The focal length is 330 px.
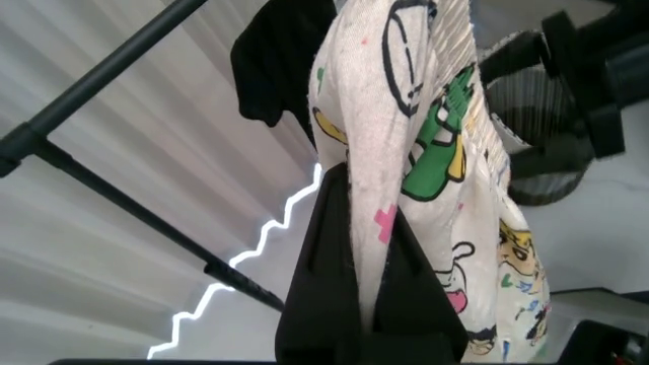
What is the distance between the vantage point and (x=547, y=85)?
1.13 m

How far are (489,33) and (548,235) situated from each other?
1.13 meters

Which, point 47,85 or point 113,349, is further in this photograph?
point 113,349

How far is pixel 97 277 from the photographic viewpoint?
3.680 ft

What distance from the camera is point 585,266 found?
3.325ft

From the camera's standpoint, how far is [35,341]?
106.2 centimetres

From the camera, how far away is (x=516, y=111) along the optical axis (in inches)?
49.80

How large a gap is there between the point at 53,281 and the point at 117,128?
0.53 m

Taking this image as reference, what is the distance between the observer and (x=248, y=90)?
2.505 feet

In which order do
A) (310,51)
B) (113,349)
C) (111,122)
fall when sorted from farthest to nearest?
(113,349), (111,122), (310,51)

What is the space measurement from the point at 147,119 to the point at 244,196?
53.8 cm

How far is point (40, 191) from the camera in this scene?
902mm

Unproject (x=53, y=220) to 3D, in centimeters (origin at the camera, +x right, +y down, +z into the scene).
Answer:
(-78.1, 11.3, 95.9)

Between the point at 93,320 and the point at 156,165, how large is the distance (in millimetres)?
616

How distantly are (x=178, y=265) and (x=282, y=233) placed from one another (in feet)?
1.56

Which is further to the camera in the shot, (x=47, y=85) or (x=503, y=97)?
(x=503, y=97)

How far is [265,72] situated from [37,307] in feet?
3.40

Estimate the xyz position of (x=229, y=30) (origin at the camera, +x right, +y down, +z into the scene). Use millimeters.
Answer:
(-289, -488, 1057)

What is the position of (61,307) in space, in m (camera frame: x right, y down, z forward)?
(-0.851, 0.415, 1.077)

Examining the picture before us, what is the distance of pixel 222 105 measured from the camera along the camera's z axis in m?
1.18

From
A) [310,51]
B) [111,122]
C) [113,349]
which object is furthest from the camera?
[113,349]

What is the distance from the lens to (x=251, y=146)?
4.448ft

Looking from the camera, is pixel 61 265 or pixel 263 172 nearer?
pixel 61 265
